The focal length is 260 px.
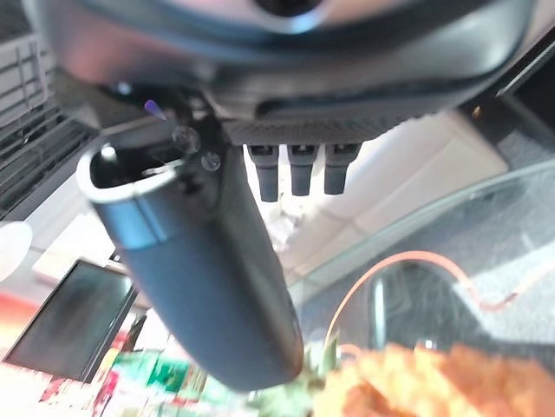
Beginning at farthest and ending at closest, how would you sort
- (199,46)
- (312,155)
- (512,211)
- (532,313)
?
(512,211)
(532,313)
(312,155)
(199,46)

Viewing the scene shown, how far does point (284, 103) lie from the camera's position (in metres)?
0.050

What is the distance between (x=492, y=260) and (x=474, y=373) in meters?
0.123

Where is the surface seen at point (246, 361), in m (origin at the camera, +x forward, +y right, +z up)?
(0.078, -0.009, -0.043)

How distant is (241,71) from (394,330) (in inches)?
11.25

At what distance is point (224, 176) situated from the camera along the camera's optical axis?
0.187 ft

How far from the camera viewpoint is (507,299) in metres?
0.180

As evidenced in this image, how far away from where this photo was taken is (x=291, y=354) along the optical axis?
87 millimetres

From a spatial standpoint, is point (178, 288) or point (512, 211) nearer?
point (178, 288)

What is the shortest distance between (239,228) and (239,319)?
0.99 inches

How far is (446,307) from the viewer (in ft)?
0.725

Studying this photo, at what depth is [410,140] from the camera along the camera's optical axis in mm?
476

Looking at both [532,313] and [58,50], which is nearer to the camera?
[58,50]

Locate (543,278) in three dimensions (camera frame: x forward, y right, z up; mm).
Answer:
(165, 172, -39)

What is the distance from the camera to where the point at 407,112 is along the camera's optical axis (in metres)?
0.053

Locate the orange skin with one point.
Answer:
(434, 382)

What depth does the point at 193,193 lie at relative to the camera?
5.2 centimetres

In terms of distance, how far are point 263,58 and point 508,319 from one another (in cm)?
22.9
